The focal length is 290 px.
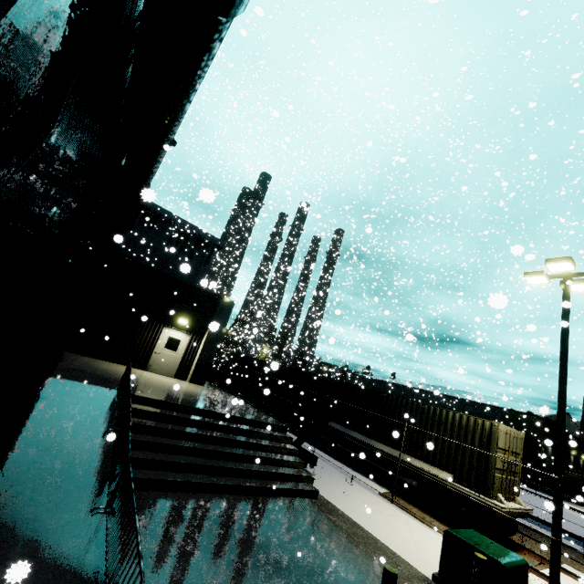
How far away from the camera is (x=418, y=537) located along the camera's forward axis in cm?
942

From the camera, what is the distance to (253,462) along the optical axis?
947cm

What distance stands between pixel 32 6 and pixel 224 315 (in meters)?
15.8

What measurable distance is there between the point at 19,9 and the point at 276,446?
11.5 metres

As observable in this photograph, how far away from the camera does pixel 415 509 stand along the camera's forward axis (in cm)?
1174

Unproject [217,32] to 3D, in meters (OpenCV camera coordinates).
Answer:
(-1.31, -4.57, 5.14)

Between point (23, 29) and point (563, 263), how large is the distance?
1377 cm

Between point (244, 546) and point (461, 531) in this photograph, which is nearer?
point (244, 546)

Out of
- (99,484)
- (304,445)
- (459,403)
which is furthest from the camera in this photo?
(459,403)

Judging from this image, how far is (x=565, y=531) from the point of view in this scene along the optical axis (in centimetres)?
1691

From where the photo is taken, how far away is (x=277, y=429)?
1177 cm

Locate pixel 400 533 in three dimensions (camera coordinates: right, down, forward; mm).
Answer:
(3422, 7639, 9242)

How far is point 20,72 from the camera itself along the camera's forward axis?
2488mm

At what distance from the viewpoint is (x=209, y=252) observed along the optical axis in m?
33.6

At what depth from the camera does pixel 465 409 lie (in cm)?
4072

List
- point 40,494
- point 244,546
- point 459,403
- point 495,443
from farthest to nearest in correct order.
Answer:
1. point 459,403
2. point 495,443
3. point 244,546
4. point 40,494

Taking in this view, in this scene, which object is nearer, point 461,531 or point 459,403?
point 461,531

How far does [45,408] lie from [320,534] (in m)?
7.20

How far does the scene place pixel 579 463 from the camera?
42969mm

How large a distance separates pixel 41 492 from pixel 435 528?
10.3 meters

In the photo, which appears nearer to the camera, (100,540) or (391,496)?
(100,540)

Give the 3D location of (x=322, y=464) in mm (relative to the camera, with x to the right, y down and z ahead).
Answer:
(1522, 8610, 14539)

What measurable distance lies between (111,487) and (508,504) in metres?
13.1
